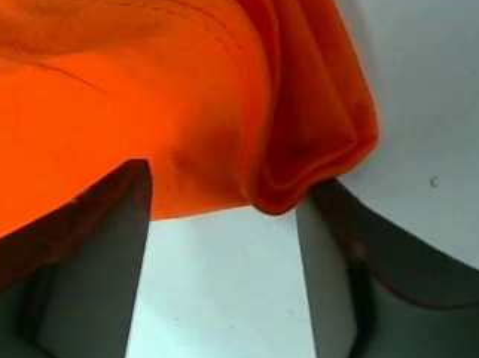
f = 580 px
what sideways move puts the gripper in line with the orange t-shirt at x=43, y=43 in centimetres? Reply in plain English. Roughly 3.8 cm to the left.
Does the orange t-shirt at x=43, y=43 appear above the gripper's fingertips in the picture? Yes.
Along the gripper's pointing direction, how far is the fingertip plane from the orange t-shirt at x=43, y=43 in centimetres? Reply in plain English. Roughly 1.1 cm.
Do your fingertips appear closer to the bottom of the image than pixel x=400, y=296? No.
